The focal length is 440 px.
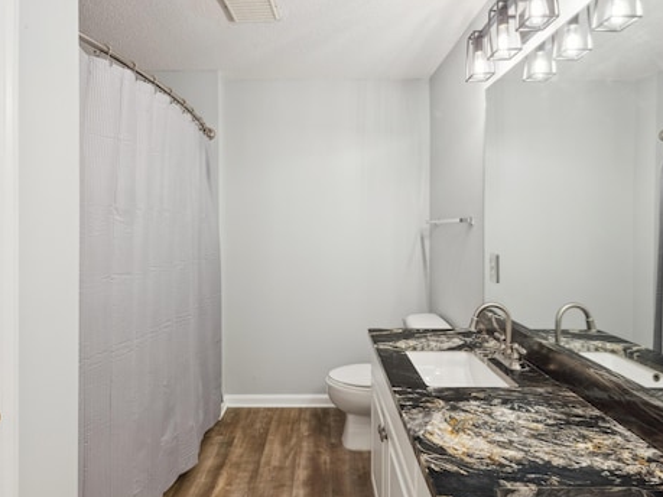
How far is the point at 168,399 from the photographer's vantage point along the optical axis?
6.99ft

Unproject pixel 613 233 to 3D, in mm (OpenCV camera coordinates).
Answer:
(834, -47, 1340)

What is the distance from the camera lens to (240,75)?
312cm

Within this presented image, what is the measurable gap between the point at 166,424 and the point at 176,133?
4.63 feet

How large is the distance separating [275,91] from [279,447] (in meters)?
2.40

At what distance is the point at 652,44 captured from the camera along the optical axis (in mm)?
1142

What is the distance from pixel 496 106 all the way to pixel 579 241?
2.72 feet

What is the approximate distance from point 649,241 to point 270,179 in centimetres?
246

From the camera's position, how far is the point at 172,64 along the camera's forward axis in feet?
9.54

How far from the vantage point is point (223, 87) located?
3.18m

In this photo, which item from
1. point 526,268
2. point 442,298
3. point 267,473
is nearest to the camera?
point 526,268

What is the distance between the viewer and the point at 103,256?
5.16 feet

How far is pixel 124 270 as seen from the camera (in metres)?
1.71

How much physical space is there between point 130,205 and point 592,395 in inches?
67.9

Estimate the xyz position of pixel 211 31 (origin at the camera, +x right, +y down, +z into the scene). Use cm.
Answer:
(-67, -122, 242)

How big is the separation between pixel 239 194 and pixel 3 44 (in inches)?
88.9

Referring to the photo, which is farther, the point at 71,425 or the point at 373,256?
the point at 373,256

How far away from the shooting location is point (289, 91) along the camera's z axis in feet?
10.5

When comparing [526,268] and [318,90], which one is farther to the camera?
[318,90]

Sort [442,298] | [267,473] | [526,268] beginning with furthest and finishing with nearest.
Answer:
[442,298] > [267,473] > [526,268]

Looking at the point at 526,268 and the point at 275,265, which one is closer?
the point at 526,268

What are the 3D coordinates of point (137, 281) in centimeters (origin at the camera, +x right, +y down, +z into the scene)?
(-79, 13, 180)

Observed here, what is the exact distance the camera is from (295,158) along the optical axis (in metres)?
3.24
